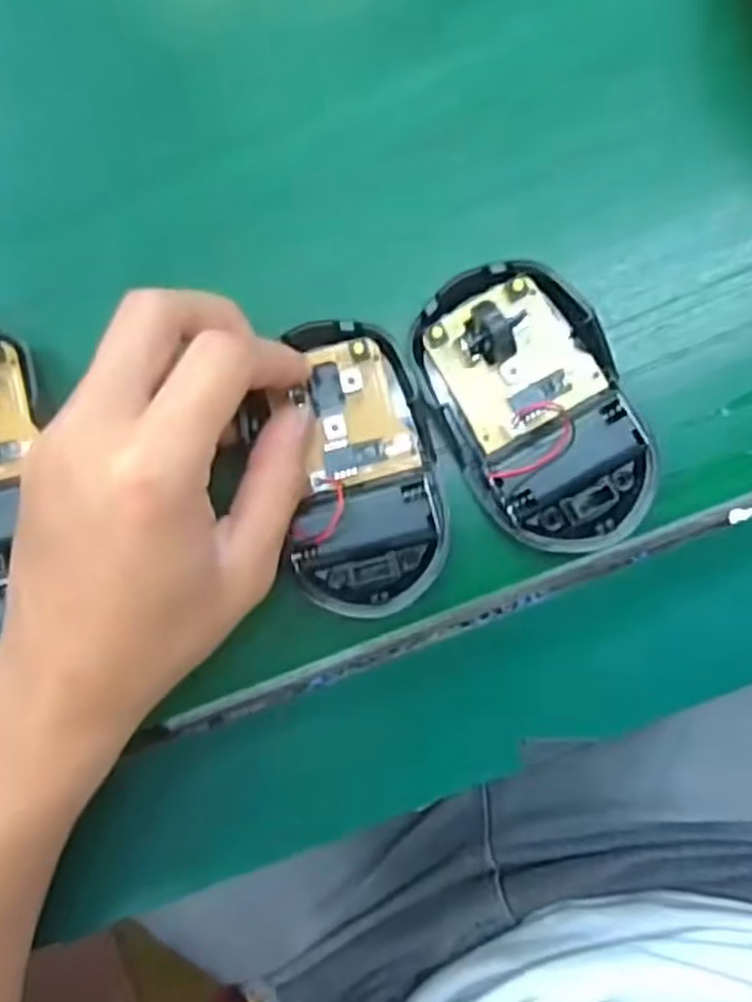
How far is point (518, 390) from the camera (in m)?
0.245
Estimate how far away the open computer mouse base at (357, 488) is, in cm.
26.4
